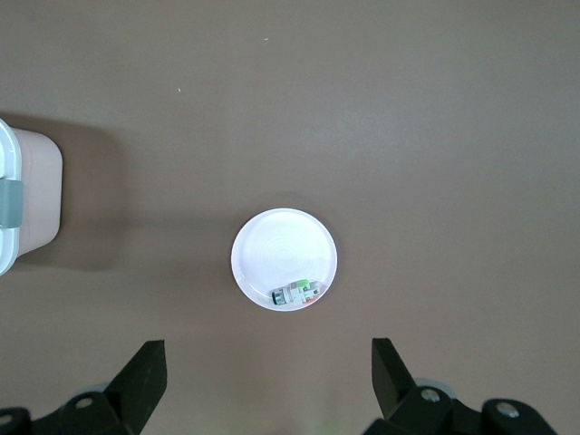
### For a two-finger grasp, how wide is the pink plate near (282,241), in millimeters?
187 millimeters

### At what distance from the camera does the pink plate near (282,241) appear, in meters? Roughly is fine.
0.62 meters

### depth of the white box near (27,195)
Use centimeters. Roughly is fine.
50 centimeters

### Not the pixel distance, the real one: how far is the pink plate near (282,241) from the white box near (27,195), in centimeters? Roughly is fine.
39 centimeters

